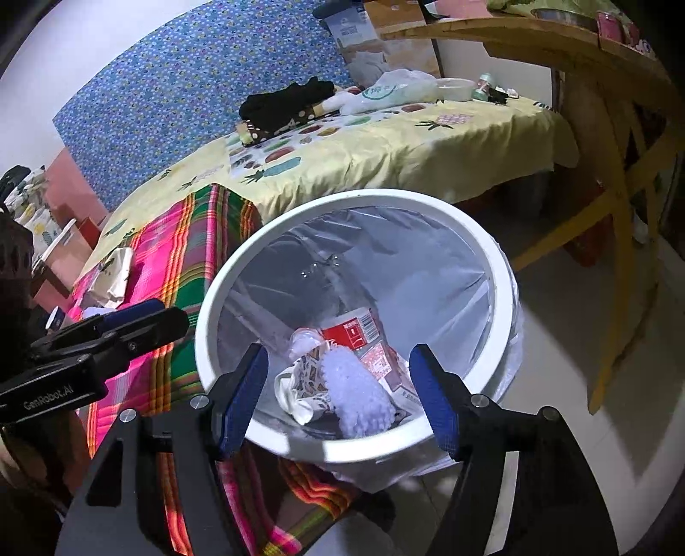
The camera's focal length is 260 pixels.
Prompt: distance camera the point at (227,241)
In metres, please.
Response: The depth is 0.344 metres.

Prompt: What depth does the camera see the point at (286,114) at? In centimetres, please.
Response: That's 87.4 centimetres.

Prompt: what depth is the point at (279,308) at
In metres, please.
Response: I'd say 0.287 metres.

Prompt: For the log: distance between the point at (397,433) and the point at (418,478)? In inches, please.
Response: Best guess: 20.3 inches.

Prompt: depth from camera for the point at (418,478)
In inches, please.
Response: I'd say 17.4 inches.

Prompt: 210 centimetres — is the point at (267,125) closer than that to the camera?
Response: yes

